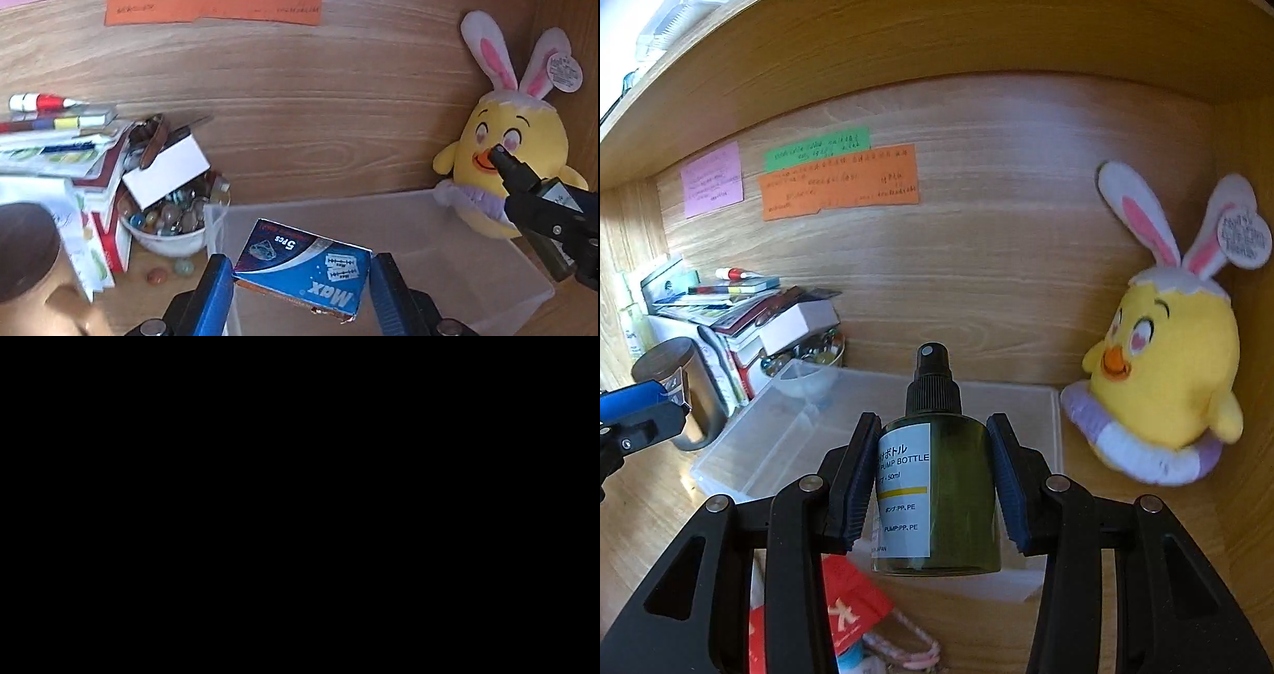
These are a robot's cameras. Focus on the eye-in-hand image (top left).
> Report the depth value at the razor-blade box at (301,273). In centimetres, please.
11.4 centimetres.
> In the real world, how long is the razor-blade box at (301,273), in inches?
I'd guess 1.8 inches.
